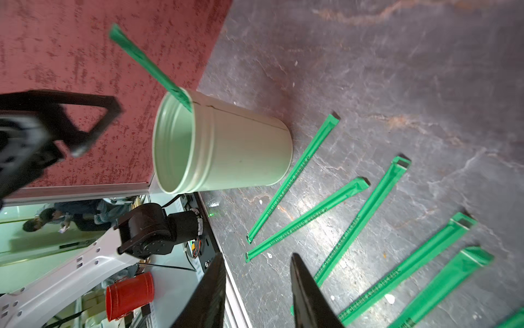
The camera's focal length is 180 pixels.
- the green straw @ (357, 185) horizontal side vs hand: Right.
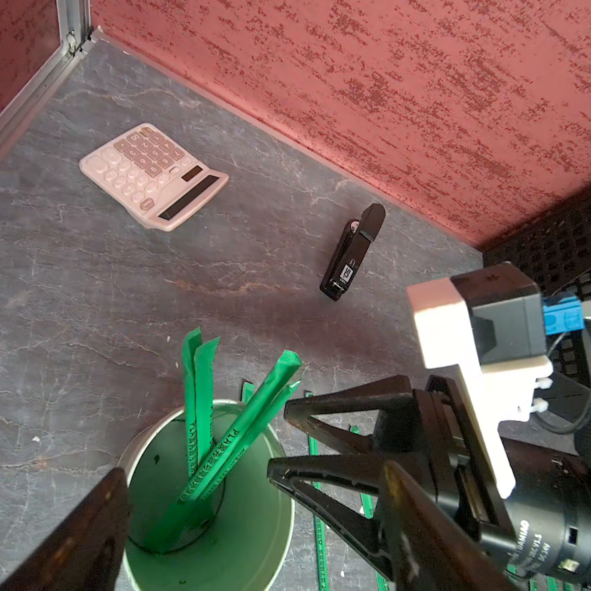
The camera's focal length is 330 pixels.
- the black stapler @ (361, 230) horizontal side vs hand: Right.
